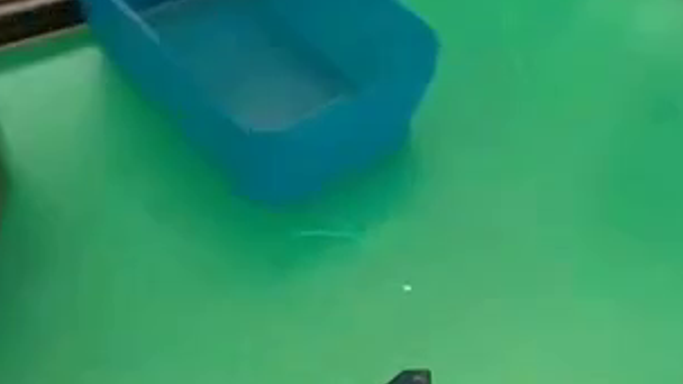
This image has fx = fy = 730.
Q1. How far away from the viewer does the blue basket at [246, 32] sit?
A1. 49.0 cm

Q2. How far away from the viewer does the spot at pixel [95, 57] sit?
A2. 46.6 cm

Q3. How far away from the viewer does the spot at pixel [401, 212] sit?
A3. 41.2 cm

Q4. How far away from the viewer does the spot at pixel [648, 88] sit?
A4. 50.8 cm

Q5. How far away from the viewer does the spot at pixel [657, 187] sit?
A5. 44.7 cm

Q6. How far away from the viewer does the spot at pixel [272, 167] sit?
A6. 38.1 cm

